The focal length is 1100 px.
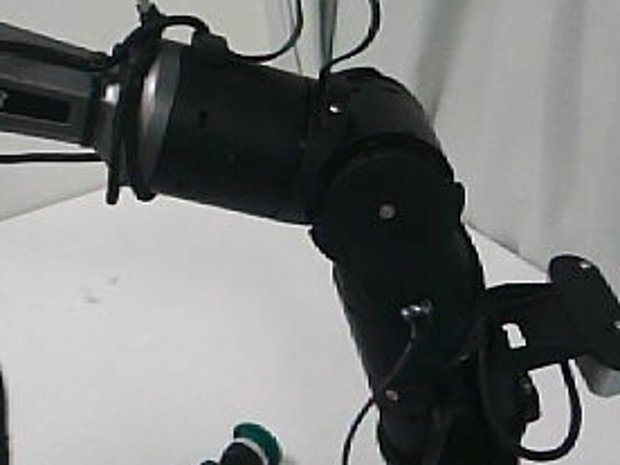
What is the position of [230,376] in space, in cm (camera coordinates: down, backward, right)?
(10.9, -84.7, -6.0)

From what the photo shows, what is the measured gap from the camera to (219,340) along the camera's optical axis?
88.3cm

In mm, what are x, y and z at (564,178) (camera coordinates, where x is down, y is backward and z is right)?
(-44, -905, 210)

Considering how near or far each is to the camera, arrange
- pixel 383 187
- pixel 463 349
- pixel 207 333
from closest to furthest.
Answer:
pixel 383 187
pixel 463 349
pixel 207 333

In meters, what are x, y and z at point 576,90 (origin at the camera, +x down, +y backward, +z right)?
(-0.111, -0.859, 0.208)

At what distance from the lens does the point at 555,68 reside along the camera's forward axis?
2.776ft

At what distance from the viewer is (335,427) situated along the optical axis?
80.0 centimetres

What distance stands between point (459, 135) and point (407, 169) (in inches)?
23.58

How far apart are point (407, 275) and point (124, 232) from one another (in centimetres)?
63.2

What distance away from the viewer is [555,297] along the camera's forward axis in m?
0.47

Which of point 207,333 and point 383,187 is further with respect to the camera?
point 207,333

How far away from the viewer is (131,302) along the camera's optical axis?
0.93 meters

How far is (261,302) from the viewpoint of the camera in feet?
3.04

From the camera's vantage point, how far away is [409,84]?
972mm

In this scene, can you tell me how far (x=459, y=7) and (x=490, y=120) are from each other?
3.87 inches

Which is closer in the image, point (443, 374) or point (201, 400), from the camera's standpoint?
point (443, 374)

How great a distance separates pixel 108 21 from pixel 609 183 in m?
0.46

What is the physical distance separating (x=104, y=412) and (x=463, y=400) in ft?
1.39

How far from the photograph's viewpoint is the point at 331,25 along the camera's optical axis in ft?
3.34

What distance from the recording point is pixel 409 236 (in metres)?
0.41

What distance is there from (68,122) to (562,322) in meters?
0.22

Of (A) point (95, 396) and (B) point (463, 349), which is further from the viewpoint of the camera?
(A) point (95, 396)

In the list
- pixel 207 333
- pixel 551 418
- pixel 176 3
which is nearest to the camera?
pixel 551 418
